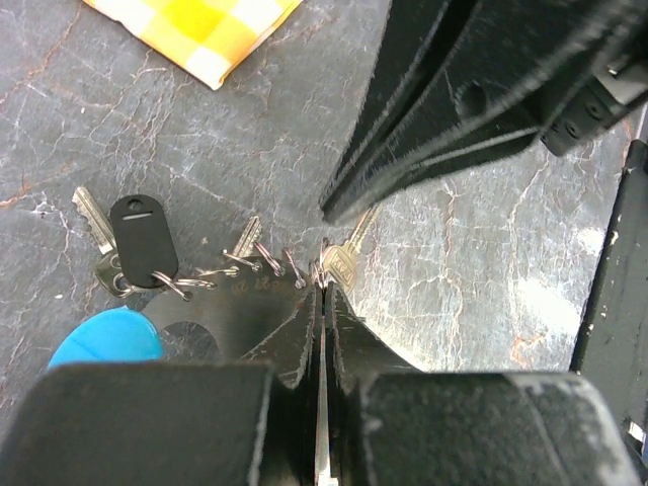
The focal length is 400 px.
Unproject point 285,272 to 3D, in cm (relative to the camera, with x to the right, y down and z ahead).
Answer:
(-1.8, 1.2, 16.4)

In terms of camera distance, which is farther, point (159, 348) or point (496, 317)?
point (496, 317)

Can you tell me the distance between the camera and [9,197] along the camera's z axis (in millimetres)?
165

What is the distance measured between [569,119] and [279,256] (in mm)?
132

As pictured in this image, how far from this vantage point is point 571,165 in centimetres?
28.2

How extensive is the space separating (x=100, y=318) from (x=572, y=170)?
30.3 centimetres

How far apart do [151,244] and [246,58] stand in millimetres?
116

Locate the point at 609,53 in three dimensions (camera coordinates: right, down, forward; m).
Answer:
(0.057, -0.039, 0.080)

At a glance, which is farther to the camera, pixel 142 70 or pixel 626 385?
pixel 626 385

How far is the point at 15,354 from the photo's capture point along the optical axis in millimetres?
153

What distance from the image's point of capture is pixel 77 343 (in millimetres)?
142

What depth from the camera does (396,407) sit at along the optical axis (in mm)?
32

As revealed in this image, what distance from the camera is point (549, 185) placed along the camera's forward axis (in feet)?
0.885

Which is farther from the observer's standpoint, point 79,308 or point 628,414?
point 628,414

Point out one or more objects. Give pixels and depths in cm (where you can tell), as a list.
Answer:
- fob (146, 243): 17.3 cm
- brass key (342, 265)

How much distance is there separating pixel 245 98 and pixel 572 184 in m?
0.229

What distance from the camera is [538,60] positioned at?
7.3 centimetres

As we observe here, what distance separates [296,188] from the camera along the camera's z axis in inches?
8.19
